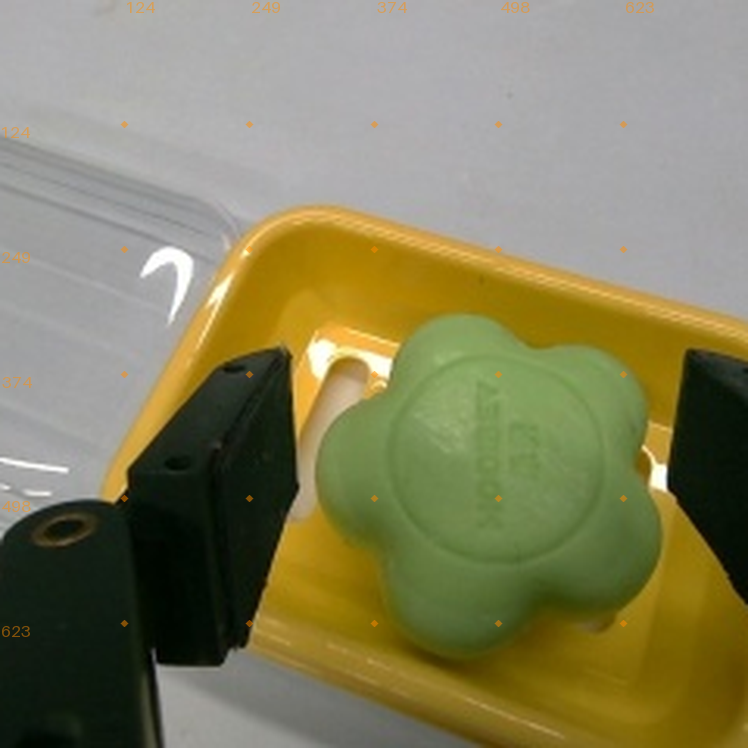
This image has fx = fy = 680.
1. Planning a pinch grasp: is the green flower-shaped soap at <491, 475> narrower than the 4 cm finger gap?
no
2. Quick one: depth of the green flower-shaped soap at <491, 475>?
11.8 cm
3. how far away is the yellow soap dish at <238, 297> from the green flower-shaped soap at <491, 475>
7.1 cm
